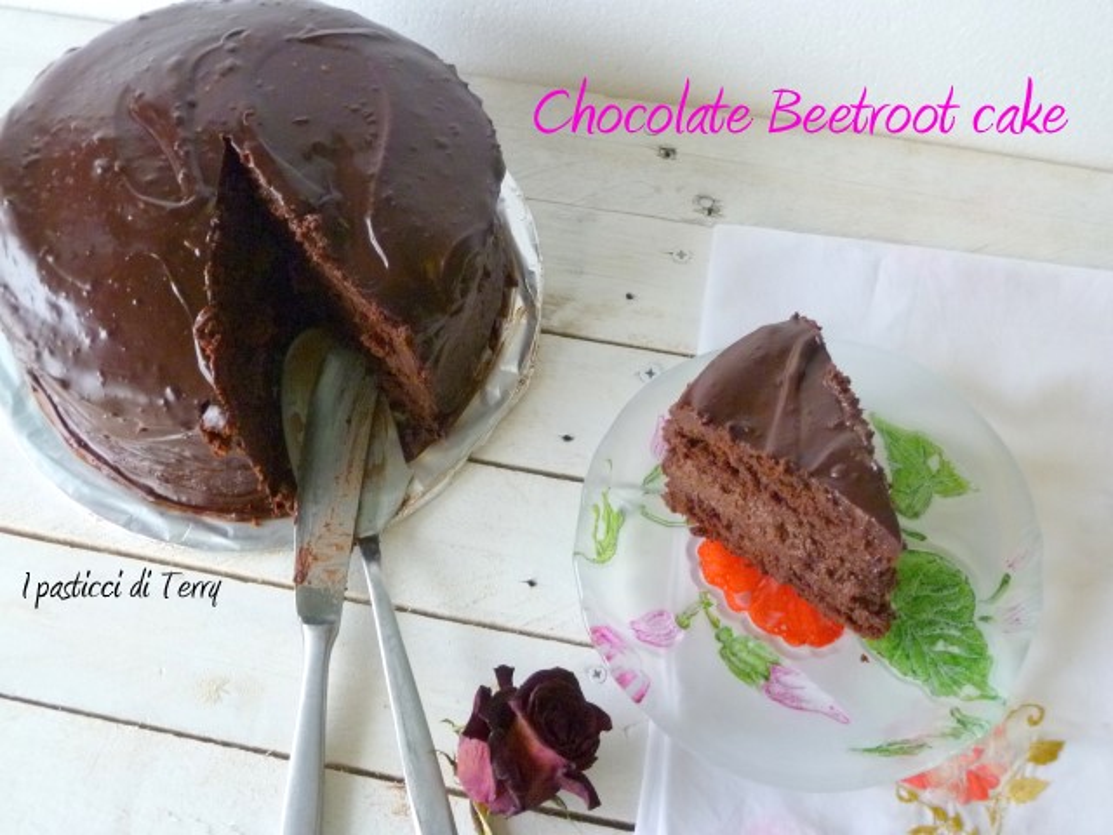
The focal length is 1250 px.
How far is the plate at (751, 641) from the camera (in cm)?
56.1
